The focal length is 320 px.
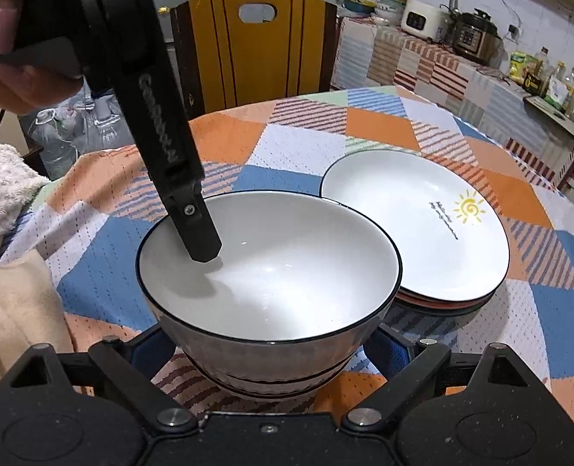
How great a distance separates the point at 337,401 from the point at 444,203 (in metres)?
0.248

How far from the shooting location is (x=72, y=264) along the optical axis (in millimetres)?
263

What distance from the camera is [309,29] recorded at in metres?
0.672

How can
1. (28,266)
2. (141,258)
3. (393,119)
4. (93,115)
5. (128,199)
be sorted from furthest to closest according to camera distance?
(93,115), (393,119), (128,199), (28,266), (141,258)

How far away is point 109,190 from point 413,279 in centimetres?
32.9

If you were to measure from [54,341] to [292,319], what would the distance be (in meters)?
0.174

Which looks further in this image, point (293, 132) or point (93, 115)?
point (93, 115)

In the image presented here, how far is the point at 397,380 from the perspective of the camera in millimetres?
69

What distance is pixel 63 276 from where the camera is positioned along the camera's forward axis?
9.87 inches

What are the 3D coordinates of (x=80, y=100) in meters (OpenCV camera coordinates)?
(-1.013, -0.686, 1.270)

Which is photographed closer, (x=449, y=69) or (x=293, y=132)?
(x=293, y=132)

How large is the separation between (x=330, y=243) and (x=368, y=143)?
0.358m

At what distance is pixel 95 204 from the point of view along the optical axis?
0.308 metres

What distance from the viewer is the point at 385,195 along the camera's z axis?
338mm

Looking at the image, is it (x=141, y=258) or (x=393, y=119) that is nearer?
(x=141, y=258)

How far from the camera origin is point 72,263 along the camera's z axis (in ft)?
0.864

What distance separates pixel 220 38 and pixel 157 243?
2.058 ft

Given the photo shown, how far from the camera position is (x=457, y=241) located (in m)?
0.300

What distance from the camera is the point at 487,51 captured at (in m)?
1.182

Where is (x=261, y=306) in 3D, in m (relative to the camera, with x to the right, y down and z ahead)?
(-0.012, 0.034, 0.147)

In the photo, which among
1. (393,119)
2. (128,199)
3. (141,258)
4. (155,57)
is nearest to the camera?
(155,57)

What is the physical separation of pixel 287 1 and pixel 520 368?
0.801m

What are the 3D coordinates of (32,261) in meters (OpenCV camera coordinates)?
(-0.220, 0.021, 0.215)
